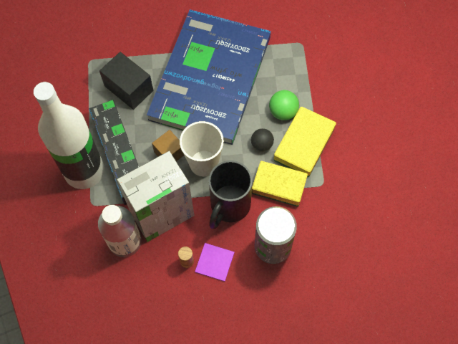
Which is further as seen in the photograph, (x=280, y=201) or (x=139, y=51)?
(x=139, y=51)

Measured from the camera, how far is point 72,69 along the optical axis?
1411mm

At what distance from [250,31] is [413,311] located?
61.4 cm

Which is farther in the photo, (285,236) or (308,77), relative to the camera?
(308,77)

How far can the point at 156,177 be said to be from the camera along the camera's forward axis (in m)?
1.144

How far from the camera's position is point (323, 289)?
1238 mm

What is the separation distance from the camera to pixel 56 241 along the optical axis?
127.5 centimetres

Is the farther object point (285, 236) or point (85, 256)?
point (85, 256)

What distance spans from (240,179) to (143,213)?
207 mm

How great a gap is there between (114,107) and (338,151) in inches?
16.83

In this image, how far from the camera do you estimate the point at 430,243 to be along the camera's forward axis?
126.8cm

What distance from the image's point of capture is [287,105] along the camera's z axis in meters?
1.316

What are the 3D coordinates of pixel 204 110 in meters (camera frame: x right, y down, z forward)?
(-0.047, -0.117, 1.347)

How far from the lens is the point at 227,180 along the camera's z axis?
1.284 m

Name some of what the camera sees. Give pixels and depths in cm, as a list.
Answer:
- ball (262, 140): 130.3 cm
- block (168, 145): 129.9 cm

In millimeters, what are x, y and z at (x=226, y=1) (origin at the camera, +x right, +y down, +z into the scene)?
(-5, -352, 1470)

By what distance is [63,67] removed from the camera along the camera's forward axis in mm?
1413

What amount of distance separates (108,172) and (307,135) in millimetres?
375
